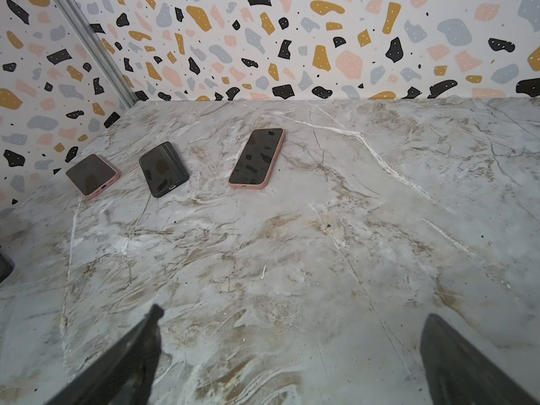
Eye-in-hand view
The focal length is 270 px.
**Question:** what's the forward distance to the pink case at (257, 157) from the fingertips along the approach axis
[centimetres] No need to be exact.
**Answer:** The pink case at (257, 157): 40 cm.

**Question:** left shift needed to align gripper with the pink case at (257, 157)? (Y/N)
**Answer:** Y

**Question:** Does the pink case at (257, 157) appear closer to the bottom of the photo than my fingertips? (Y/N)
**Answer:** N.

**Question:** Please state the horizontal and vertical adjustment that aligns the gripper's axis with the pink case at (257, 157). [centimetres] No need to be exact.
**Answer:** It's 6 cm to the left and 11 cm down.

